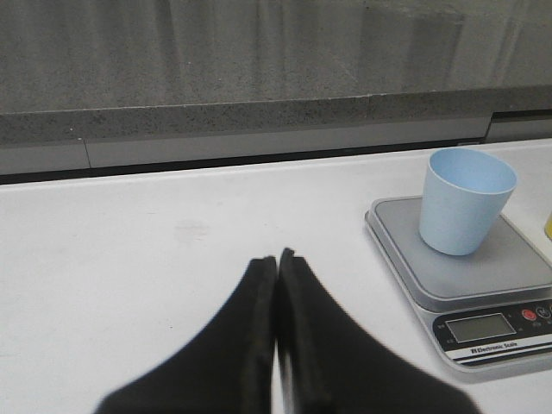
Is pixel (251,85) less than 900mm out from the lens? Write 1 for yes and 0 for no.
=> 1
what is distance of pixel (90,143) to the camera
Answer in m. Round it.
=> about 0.54m
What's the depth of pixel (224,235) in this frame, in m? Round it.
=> about 0.47m
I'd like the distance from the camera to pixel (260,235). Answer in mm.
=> about 473mm
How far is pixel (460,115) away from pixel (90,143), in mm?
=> about 516mm
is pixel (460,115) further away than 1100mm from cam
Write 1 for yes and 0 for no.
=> 0
